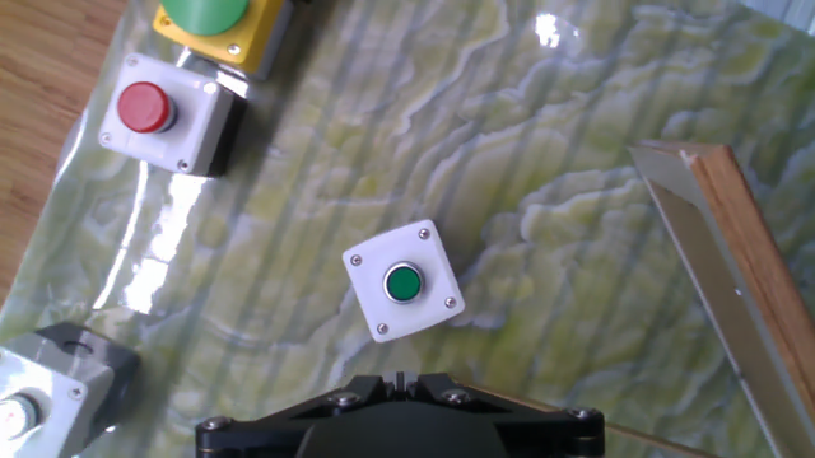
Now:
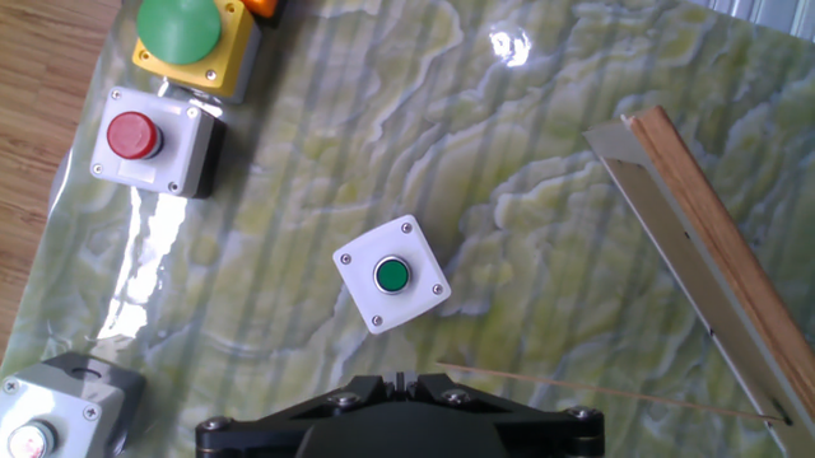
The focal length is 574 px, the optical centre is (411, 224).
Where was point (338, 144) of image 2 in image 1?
[362, 133]
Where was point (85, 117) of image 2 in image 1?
[102, 81]
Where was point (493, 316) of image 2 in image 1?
[507, 332]
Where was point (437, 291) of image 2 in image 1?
[449, 305]
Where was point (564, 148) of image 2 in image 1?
[605, 161]
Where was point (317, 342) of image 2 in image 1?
[319, 339]
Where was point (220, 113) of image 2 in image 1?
[244, 88]
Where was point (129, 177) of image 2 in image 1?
[138, 150]
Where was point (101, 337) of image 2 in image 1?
[97, 308]
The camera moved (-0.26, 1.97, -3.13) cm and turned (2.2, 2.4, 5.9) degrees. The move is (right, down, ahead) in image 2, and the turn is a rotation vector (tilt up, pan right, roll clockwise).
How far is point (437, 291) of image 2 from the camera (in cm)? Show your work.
In image 1: (449, 305)
Lens distortion: small
Corrected for the turn = (449, 305) rotated by (-2.2, -2.4, -5.9) degrees = (434, 324)
Parallax in y = 324 − 291 = 33 px
Pixels from centre = 324 − 224 = 100 px
Depth = (focal length × move down − pixels from centre × move ahead) ÷ parallax = (574 × 1.97 − 100 × (-3.13)) ÷ 33 = (1130.78 − (-313)) ÷ 33 = 1443.78 ÷ 33 = 43.8 cm
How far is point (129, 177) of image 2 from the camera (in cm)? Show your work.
In image 1: (138, 150)
Lens distortion: small
Corrected for the turn = (138, 150) rotated by (-2.2, -2.4, -5.9) degrees = (104, 201)
Parallax in x = 104 − 129 = -25 px
Pixels from centre = 104 − 411 = -307 px
Depth = (focal length × move right − pixels from centre × move ahead) ÷ parallax = (574 × (-0.26) − (-307) × (-3.13)) ÷ (-25) = (-149.24 − 960.91) ÷ (-25) = -1110.15 ÷ (-25) = 44.4 cm
